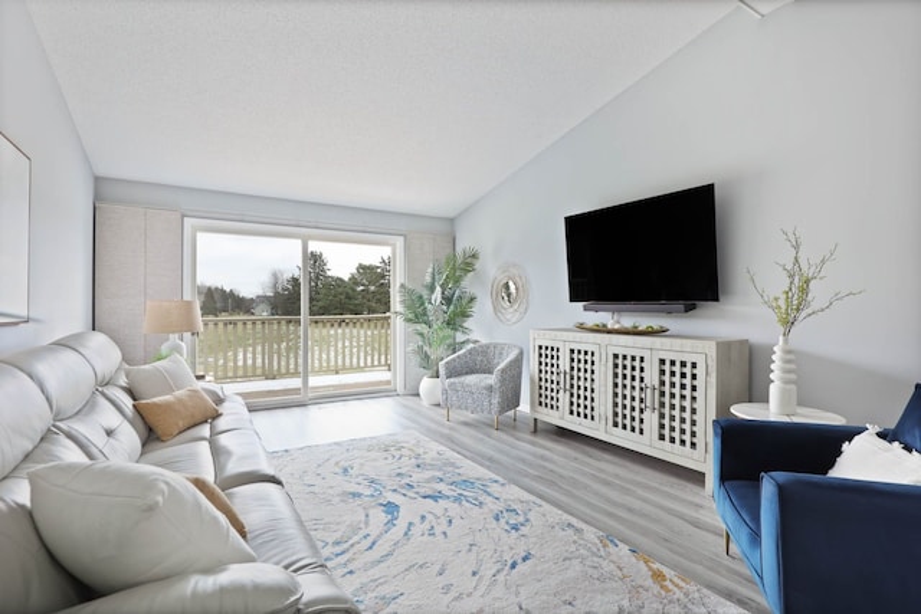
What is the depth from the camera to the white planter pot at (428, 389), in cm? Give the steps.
Edge pixels: (428, 376), (428, 405)
Real span across the view ~ 31.8 cm
Span in the image = 405 - 376 = 29 px
Focal length ~ 460 px
Depth = focal length * real span / span in the image = 460 * 31.8 / 29 = 504.4 cm
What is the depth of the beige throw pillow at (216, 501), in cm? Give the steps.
Edge pixels: (187, 475), (246, 539)
Real span across the view ~ 24.7 cm
Span in the image = sqrt((246 - 187)**2 + (539 - 475)**2) = 87 px
Depth = focal length * real span / span in the image = 460 * 24.7 / 87 = 130.6 cm
